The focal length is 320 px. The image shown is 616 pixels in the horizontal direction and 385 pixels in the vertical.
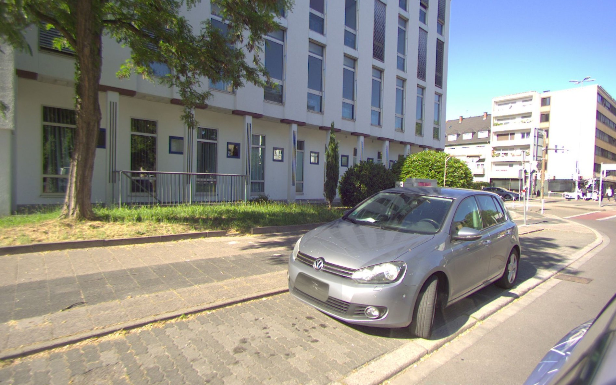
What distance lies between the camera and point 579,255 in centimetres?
770

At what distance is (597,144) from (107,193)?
69.3 m

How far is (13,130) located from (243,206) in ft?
19.7

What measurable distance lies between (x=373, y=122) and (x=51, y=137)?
1460 cm

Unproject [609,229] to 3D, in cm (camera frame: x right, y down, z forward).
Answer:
(1192, 140, 1299)

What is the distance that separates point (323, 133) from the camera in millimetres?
17323

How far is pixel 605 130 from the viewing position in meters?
56.8

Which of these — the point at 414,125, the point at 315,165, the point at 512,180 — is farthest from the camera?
the point at 512,180

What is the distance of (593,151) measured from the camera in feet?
176

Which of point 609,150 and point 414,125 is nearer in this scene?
point 414,125

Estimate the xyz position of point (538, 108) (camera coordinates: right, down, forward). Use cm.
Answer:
(4049, -1426, 5721)

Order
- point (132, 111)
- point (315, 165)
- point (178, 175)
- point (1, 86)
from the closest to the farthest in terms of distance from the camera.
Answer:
point (1, 86) → point (132, 111) → point (178, 175) → point (315, 165)

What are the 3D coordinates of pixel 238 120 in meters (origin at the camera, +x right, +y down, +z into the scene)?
(-3.03, -3.00, 13.93)

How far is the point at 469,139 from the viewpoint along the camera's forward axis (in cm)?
6696

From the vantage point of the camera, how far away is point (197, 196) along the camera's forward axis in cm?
1279

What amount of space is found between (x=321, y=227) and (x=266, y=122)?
11.4 meters

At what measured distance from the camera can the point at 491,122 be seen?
67.1 metres

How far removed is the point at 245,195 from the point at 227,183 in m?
1.30

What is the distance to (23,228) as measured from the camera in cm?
587

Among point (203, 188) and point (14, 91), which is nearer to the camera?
point (14, 91)

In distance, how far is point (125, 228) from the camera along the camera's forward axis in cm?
660

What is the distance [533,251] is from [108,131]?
12.1m

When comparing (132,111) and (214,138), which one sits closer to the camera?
(132,111)
